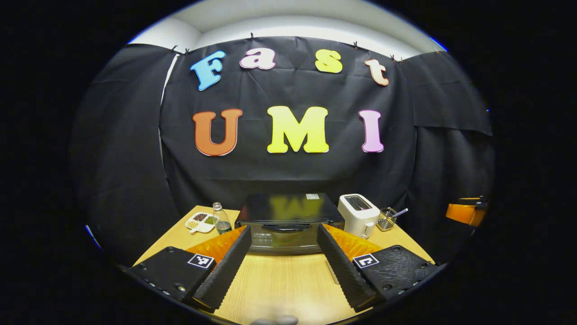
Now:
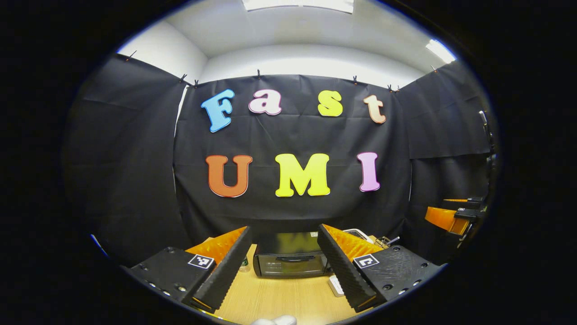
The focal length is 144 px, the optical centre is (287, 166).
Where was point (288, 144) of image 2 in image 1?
[282, 97]
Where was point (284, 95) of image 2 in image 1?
[279, 52]
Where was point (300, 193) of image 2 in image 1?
[295, 149]
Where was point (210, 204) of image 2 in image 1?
[197, 166]
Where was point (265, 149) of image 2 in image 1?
[257, 102]
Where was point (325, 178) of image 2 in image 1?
[323, 134]
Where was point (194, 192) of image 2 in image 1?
[180, 154]
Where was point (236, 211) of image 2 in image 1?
[224, 171]
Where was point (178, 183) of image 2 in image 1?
[164, 146]
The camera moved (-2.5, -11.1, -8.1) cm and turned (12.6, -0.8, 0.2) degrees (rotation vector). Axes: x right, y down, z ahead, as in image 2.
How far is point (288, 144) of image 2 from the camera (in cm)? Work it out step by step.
Match in image 1: (282, 97)
Lens distortion: too large to triangulate
Estimated depth ≈ 83.4 cm
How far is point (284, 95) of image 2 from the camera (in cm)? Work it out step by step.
Match in image 1: (279, 52)
Lens distortion: too large to triangulate
Estimated depth ≈ 87.7 cm
